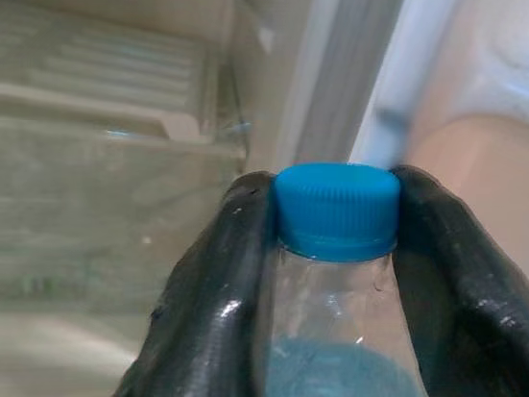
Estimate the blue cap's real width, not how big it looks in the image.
2.7 cm
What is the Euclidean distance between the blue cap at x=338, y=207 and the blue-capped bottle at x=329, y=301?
2.8 cm
